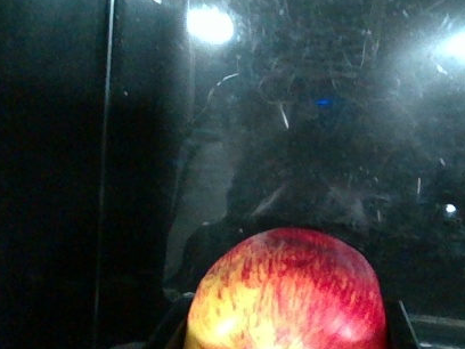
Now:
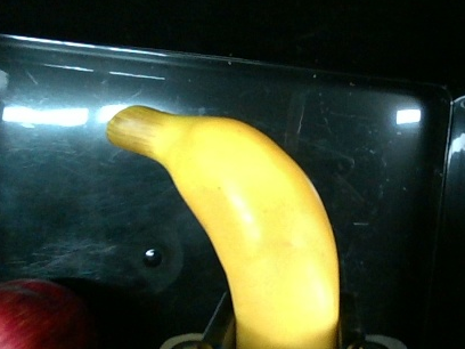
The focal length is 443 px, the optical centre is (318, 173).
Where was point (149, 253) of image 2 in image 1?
[450, 209]
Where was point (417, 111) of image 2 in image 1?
out of view
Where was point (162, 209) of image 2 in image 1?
out of view
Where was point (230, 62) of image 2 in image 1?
out of view
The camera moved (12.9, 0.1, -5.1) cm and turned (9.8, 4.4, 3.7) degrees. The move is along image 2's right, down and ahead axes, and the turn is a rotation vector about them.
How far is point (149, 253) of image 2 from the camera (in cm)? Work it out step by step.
Match in image 1: (450, 209)
Lens distortion: small
Corrected for the turn = (450, 209) rotated by (-9.8, -4.4, -3.7) degrees = (421, 278)
Shift in x = 421 - 149 = 272 px
Pixels from centre = 421 - 318 = 103 px
Depth = (focal length * move right - pixels from centre * move ahead) / shift = (443 * 12.9 - 103 * (-5.1)) / 272 = (5714.7 - (-525.3)) / 272 = 6240 / 272 = 22.9 cm
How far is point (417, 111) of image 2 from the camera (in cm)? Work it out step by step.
Match in image 1: out of view, so can't triangulate
Depth by eye ≈ 23.3 cm
